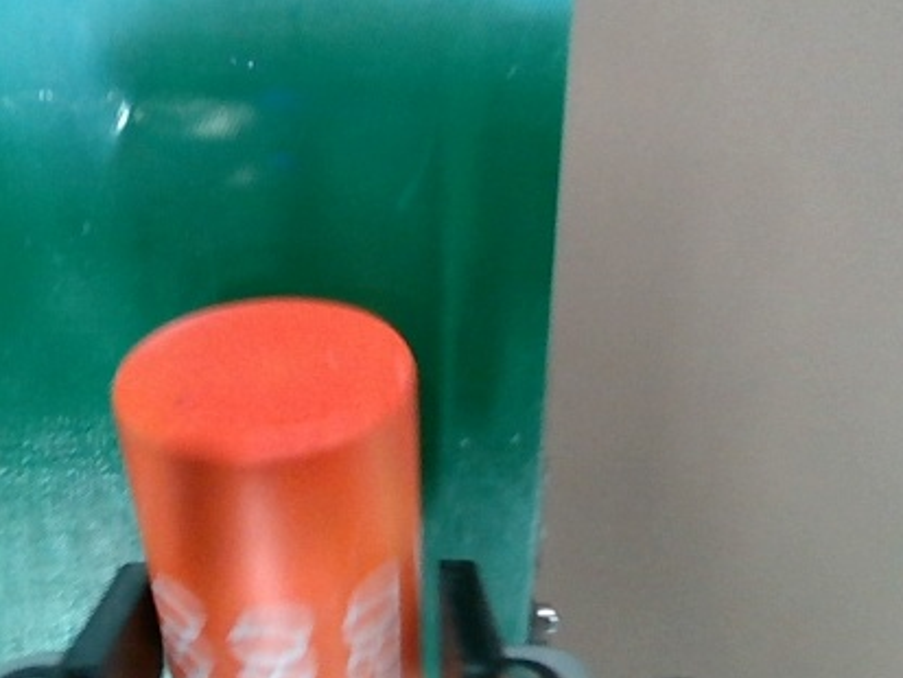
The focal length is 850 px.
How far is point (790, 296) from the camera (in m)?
0.260
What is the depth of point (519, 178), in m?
0.169
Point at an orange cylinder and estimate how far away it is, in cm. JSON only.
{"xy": [276, 539], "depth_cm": 11.9}
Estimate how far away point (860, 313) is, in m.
0.263
